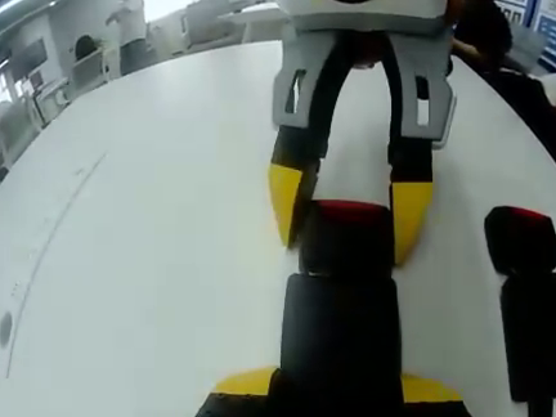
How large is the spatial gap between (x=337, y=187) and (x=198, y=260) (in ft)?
0.367

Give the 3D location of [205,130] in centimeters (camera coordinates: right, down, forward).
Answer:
(-8.2, -8.7, 28.7)

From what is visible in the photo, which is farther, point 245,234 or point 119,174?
point 119,174

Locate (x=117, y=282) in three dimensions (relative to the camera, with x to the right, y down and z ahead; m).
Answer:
(-0.118, 0.047, 0.167)

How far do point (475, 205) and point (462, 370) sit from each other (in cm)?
13.1

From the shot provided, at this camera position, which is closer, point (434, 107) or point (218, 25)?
point (434, 107)

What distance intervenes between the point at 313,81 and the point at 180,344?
0.163 metres

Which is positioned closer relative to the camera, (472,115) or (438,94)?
(438,94)

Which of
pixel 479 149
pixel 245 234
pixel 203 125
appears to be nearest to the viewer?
pixel 245 234

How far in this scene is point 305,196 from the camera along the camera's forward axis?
0.530 feet

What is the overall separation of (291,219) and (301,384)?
0.093 meters

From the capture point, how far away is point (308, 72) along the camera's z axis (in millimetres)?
142

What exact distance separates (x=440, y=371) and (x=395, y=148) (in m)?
0.119

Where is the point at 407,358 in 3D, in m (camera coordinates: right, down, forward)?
(0.063, 0.075, 0.110)

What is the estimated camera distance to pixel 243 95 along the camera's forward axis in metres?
0.342

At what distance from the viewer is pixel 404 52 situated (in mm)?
117

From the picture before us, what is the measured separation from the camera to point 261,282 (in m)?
0.153

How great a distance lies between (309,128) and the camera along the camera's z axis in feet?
0.486

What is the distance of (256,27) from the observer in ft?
6.157

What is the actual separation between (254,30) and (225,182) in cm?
222.9

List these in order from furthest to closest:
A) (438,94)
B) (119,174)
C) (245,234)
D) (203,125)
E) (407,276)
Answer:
(203,125) > (119,174) > (245,234) > (407,276) > (438,94)

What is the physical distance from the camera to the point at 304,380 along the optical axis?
0.288ft

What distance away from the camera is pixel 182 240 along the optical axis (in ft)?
0.603
